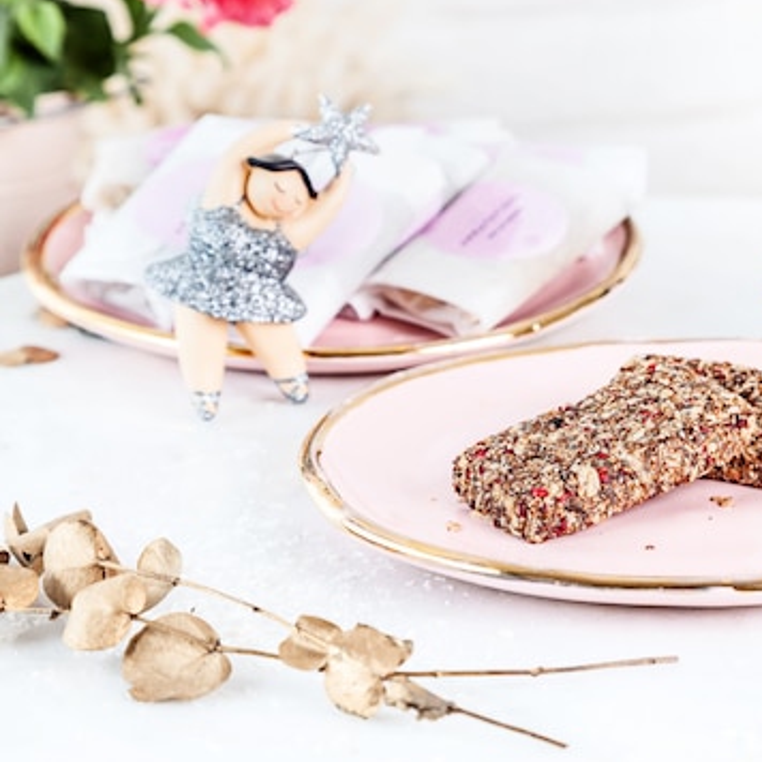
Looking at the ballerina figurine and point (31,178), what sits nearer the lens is the ballerina figurine.
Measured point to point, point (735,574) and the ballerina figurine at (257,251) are 241 mm apart.
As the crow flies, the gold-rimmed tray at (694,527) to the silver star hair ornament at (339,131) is 202 mm.
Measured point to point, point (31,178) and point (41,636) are 408 mm apart.
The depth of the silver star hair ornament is 899 mm.
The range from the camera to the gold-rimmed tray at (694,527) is 790 mm.
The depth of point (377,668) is 705 mm.
